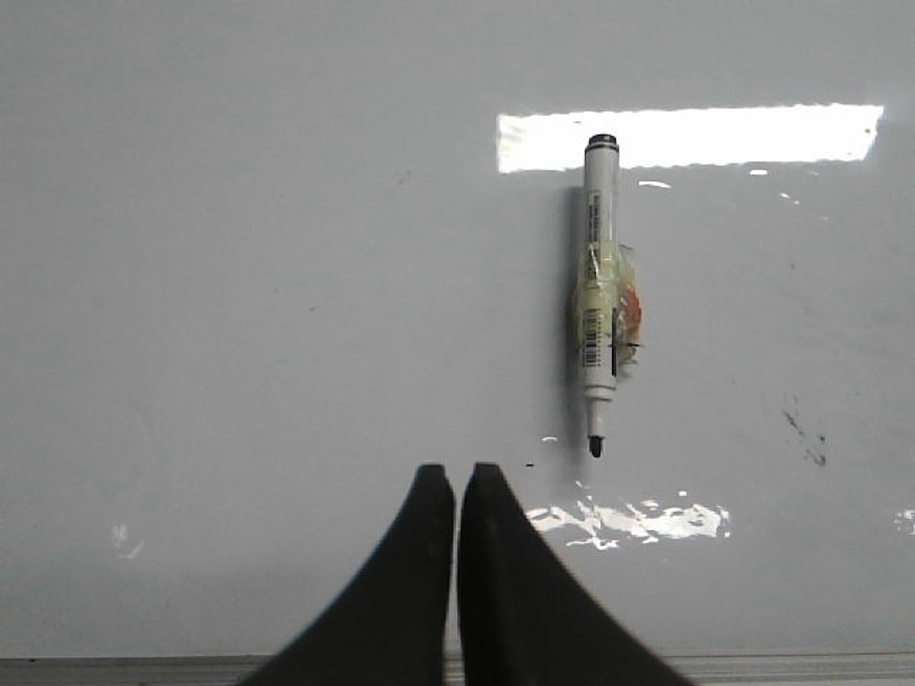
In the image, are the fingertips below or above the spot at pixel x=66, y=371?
Below
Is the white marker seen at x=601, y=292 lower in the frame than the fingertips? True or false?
False
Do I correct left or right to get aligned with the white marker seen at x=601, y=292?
right
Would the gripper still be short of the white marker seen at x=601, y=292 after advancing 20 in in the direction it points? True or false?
False
